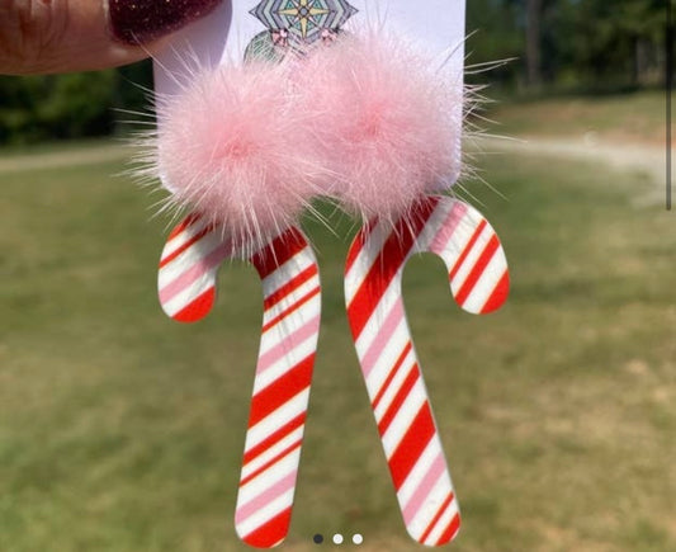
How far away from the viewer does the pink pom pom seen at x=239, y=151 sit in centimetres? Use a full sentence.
From the viewpoint of this photo, the pink pom pom seen at x=239, y=151 is 20 centimetres away.
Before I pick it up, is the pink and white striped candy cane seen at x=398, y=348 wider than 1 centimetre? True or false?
True
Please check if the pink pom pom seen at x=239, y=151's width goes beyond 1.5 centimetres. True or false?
True
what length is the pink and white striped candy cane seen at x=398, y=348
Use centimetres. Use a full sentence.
The span of the pink and white striped candy cane seen at x=398, y=348 along its longest direction is 6 centimetres.
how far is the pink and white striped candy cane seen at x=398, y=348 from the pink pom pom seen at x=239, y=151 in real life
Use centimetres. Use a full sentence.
The Euclidean distance from the pink pom pom seen at x=239, y=151 to the pink and white striped candy cane seen at x=398, y=348 measures 5 centimetres.
